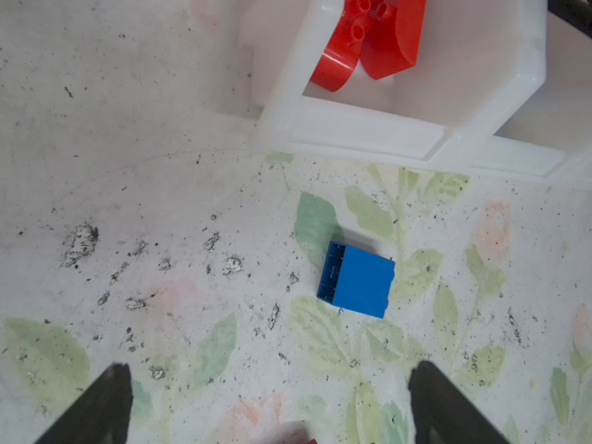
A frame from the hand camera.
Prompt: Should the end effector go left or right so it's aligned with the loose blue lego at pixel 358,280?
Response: Right for the loose blue lego at pixel 358,280.

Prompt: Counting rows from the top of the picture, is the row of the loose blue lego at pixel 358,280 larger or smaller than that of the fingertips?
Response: The row number is smaller for the loose blue lego at pixel 358,280.

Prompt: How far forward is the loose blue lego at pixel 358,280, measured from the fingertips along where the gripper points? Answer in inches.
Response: Estimated 3.7 in.

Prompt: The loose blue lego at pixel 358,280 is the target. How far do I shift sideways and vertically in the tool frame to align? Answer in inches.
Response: Move the gripper 1.8 in to the right and 1.9 in down.

